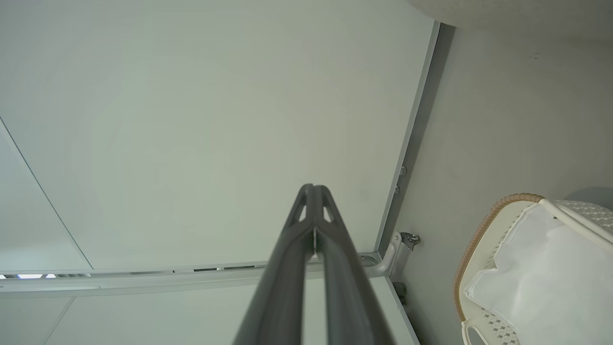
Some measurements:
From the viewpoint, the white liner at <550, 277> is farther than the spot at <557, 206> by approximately 0.085 m.
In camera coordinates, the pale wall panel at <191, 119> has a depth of 0.663 m.
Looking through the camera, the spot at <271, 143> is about 0.730 m away.
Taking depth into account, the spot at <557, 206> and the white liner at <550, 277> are 0.179 m apart.
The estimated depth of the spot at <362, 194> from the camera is 0.869 m.
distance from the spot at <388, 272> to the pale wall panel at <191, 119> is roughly 0.867 m
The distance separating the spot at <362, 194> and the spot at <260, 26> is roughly 0.622 m.
